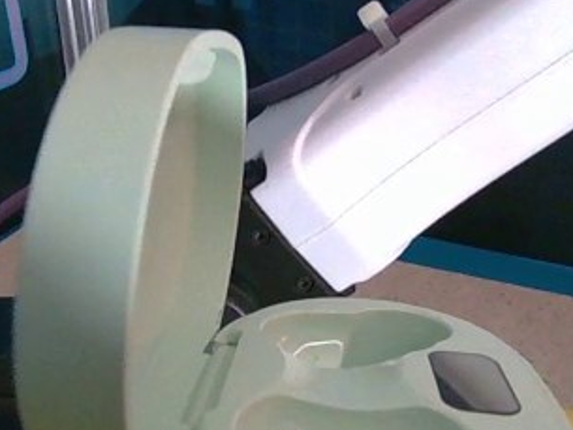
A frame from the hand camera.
(1) How far back from the lens is the spot at (515,421)? In inches, please.
Solution: About 2.6 in.
(2) I'm trying to figure out how much farther back the spot at (487,134) is than the spot at (363,370). Any idea? In inches, please.
Solution: About 5.6 in.
(3) Estimate how far from the lens the spot at (301,122) is. In inches, please.
Solution: About 8.9 in.
(4) Need to know the nearer one: the spot at (425,177) or the spot at (348,389).
Solution: The spot at (348,389).
